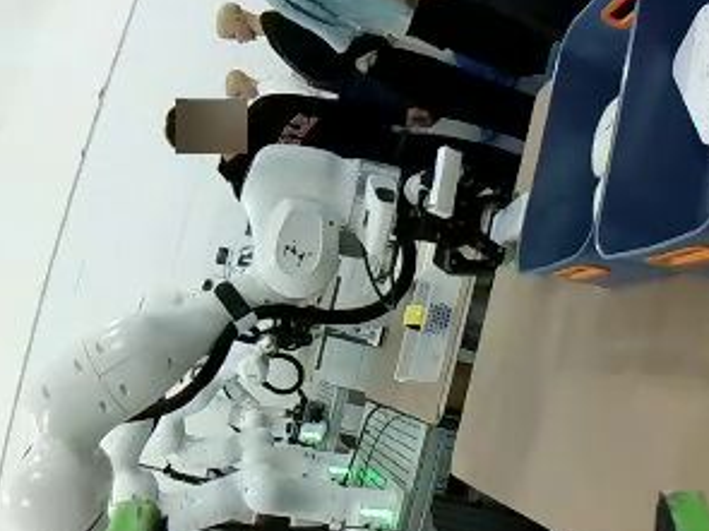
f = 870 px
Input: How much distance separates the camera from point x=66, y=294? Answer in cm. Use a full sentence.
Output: From where the picture was taken, point x=66, y=294 is about 439.7 cm away.
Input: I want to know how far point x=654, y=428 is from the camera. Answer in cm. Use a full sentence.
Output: The range from the camera to point x=654, y=428 is 66.7 cm.
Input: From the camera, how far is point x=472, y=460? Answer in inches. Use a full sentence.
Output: Point x=472, y=460 is at a depth of 44.8 in.
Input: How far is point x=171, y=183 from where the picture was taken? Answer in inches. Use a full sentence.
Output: From the lens, point x=171, y=183 is about 180.6 in away.
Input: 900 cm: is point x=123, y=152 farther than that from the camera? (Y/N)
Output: N
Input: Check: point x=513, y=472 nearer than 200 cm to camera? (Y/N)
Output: Y
